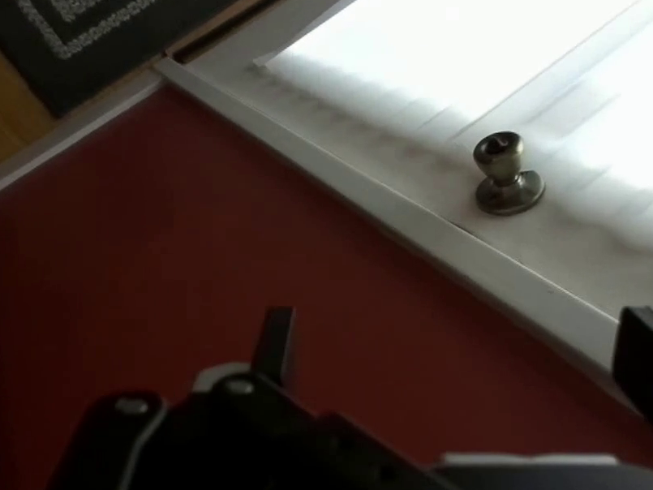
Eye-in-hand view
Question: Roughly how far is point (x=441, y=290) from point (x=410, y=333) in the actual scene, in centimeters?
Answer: 5.1 cm.

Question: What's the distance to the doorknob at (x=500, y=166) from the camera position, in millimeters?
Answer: 546 mm.

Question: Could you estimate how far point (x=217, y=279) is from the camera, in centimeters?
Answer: 64.9 cm.

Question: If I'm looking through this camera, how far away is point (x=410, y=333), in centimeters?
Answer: 49.6 cm.

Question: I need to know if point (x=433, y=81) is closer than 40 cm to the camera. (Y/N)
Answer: N.

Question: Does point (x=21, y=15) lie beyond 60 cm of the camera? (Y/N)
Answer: Y.

